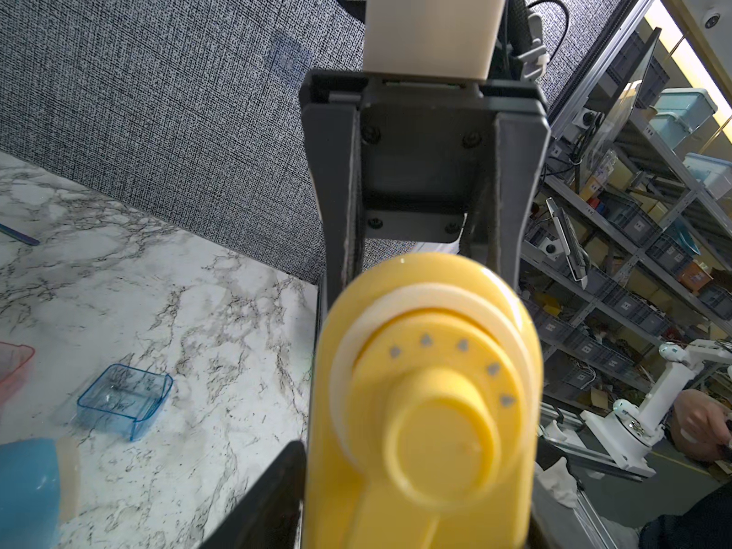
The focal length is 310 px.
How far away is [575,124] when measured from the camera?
23.66 inches

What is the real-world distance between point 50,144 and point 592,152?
0.966m

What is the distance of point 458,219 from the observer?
14.5cm

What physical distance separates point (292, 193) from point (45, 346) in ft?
1.405

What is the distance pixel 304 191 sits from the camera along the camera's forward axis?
2.144 feet

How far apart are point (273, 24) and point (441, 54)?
543mm

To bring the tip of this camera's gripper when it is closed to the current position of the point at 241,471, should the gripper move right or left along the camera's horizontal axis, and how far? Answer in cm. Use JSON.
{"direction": "left", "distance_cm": 13.2}

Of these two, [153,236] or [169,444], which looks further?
[153,236]

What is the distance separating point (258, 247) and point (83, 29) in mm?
399

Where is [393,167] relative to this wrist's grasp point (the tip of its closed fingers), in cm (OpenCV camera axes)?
(0.4, -9.6, 4.0)

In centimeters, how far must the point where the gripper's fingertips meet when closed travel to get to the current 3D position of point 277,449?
31.0

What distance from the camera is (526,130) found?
10.0 centimetres

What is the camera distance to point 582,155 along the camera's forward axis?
0.497 m

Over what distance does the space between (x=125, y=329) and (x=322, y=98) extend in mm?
380

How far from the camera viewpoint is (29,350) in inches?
12.34

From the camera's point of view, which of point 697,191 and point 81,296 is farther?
point 697,191

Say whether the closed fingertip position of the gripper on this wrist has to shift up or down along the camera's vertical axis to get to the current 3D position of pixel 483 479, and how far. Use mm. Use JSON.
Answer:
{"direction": "up", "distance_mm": 19}

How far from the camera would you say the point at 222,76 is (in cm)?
55.3

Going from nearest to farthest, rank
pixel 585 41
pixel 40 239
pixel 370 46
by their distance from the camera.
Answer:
pixel 370 46 < pixel 40 239 < pixel 585 41

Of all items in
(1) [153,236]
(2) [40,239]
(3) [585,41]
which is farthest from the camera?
(3) [585,41]

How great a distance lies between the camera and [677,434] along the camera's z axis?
625 mm

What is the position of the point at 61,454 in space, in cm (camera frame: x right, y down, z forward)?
(-24.2, 13.5, 26.4)

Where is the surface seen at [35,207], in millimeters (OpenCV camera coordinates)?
(-440, -84, 452)

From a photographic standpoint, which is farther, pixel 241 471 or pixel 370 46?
pixel 241 471

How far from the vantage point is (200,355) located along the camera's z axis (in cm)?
39.9

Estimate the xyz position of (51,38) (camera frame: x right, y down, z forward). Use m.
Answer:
(-0.470, -0.332, 0.512)

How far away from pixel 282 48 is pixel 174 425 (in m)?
0.551
